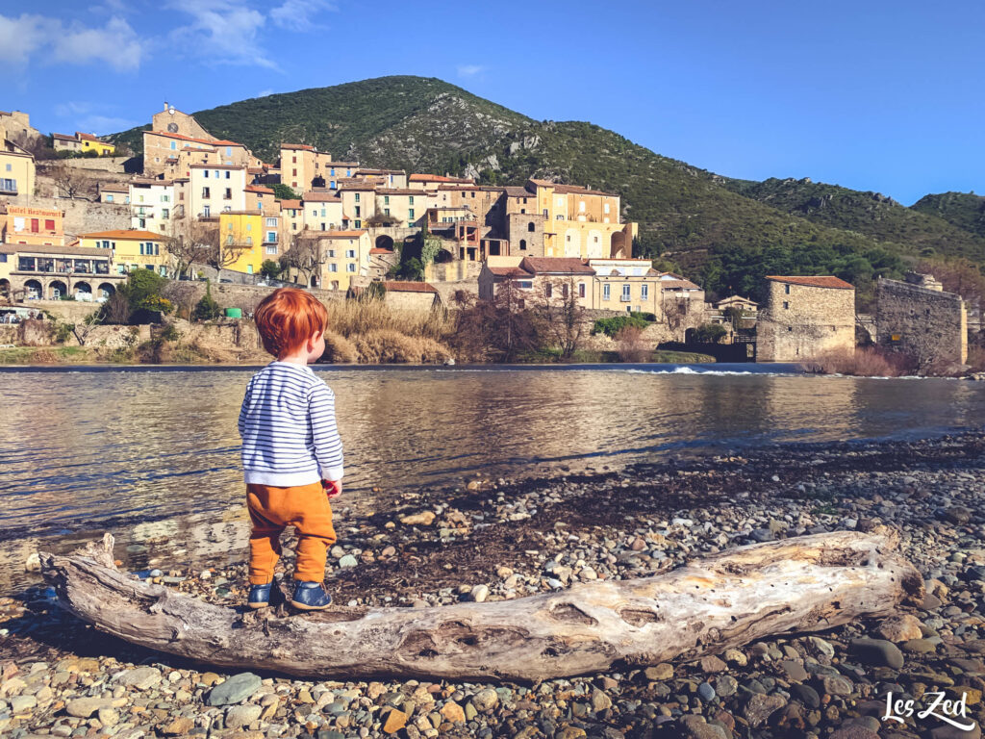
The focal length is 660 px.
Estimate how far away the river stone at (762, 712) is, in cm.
318.8
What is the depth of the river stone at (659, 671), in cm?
347.5
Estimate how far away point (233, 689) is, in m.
3.291
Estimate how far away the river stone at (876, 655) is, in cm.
362.7
